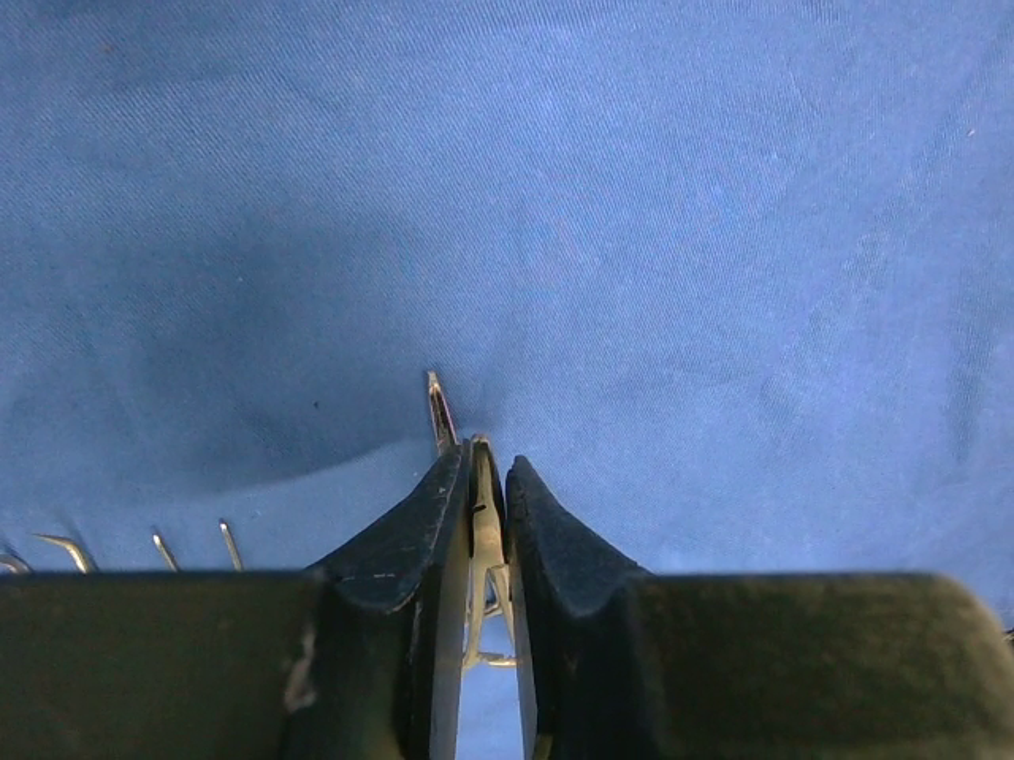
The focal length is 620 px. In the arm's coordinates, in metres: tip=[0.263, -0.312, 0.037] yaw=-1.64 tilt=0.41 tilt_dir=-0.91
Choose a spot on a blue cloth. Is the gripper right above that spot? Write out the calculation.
Blue cloth: at (688, 244)
Spot straight below the gripper: (472, 428)
Error right in the picture ≈ 0.054 m
Error up in the picture ≈ 0.043 m
Picture right, in the arm's axes = (cos(yaw), sin(yaw)) = (cos(-1.64), sin(-1.64)) = (-0.069, -0.998)
Picture up, in the arm's axes = (-sin(yaw), cos(yaw)) = (0.998, -0.069)
Move = error right · picture right + error up · picture up = 0.054 · (-0.069, -0.998) + 0.043 · (0.998, -0.069) = (0.039, -0.057) m
Target = tip + move = (0.263, -0.312) + (0.039, -0.057) = (0.302, -0.369) m
Distance to move = √(0.039² + (-0.057)²) = 0.069 m
Lined up (within 0.02 m)? 0.069 ≥ 0.02, so no
